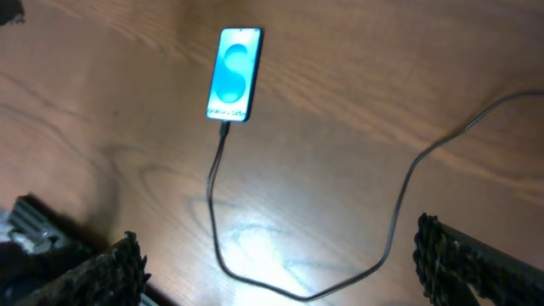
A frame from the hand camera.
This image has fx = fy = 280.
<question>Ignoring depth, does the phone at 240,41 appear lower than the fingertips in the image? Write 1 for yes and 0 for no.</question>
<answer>0.</answer>
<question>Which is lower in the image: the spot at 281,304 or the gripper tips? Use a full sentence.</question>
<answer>The spot at 281,304 is lower in the image.</answer>
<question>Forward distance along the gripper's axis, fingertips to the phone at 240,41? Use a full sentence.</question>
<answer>The remaining forward travel before the fingers are even with the phone at 240,41 is 41.8 cm.</answer>
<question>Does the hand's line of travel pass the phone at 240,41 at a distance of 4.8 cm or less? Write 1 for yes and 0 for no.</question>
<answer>0</answer>
